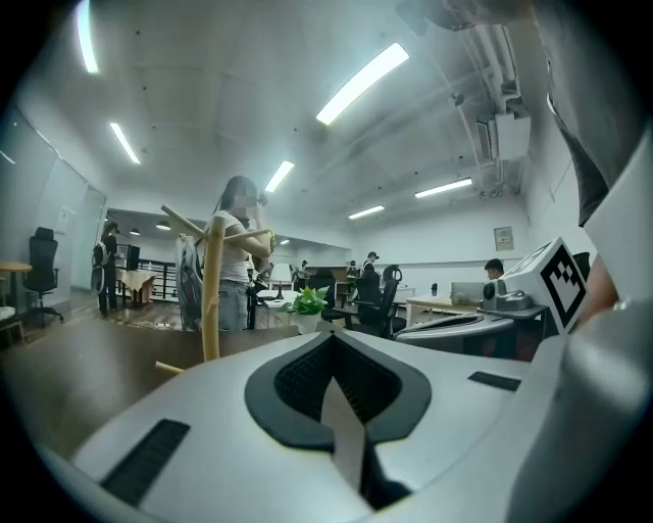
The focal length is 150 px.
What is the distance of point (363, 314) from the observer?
186.3 cm

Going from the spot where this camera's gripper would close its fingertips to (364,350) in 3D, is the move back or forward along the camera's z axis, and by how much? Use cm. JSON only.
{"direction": "back", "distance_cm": 3.7}

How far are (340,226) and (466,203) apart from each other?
14.127 ft

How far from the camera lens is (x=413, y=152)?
248.8cm

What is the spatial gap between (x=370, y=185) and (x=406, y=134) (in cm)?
171.1

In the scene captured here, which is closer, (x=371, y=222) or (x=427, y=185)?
(x=427, y=185)

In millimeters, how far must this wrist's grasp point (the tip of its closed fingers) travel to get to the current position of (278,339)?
573

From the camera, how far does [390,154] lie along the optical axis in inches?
105.66

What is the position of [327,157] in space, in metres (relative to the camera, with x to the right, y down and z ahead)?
(-0.020, -2.202, 3.042)

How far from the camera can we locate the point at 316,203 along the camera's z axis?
16.256 ft

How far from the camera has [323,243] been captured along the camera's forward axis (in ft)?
18.642

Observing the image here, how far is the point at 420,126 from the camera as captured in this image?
1.874 meters

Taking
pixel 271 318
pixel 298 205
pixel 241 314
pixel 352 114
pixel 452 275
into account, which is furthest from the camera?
pixel 298 205

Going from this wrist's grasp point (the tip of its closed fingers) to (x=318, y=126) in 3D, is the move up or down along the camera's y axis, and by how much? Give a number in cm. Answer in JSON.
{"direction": "up", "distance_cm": 240.7}

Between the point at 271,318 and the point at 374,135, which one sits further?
the point at 374,135

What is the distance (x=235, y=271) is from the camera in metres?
0.738

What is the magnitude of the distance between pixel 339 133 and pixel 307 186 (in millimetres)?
1860

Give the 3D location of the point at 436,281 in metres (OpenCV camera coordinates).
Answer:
(3.138, 0.687, 3.908)

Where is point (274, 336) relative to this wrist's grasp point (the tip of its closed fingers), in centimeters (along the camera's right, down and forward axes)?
(-23.3, 28.1, 48.3)

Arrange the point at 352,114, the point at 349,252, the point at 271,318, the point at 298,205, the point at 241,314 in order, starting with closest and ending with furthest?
the point at 241,314, the point at 271,318, the point at 352,114, the point at 298,205, the point at 349,252

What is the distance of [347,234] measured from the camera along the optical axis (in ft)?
20.197

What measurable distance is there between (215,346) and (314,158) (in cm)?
375.7

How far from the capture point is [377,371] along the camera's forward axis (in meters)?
0.060

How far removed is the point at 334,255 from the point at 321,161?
3.697 meters

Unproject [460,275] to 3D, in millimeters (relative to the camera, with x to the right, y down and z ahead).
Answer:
(3601, 476, 3407)

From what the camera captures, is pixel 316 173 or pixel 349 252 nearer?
pixel 316 173

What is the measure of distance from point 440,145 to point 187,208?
5.726 m
